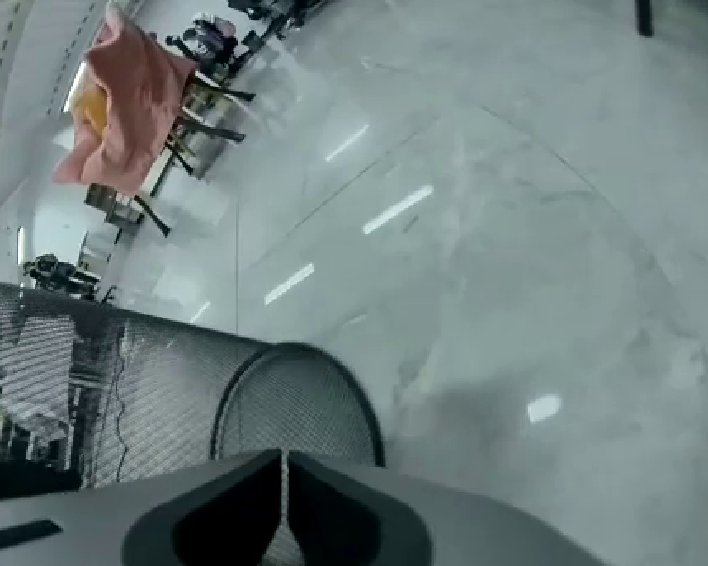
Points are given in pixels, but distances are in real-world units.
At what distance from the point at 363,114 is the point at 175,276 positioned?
64.2cm

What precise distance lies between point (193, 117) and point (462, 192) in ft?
3.09

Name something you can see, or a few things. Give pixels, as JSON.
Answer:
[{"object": "wastebasket", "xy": [155, 393]}]

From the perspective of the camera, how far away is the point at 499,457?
0.12m

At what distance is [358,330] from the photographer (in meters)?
0.22

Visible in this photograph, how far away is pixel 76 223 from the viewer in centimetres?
317.5

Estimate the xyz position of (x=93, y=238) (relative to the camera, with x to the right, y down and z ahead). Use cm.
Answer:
(-528.1, -125.1, 351.3)

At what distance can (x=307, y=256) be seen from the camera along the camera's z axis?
297 millimetres

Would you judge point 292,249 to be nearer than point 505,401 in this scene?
No

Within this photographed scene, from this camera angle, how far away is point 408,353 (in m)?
0.19

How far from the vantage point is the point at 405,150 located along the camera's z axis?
278 mm

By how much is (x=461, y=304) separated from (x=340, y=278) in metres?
0.12

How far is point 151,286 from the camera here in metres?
0.84

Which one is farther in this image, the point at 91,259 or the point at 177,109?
the point at 91,259

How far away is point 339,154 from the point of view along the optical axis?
1.151 feet

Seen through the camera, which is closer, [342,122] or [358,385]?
[358,385]

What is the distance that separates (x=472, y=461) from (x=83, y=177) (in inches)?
51.70

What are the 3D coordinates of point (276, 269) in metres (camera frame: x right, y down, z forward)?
(-0.101, -0.019, 0.322)
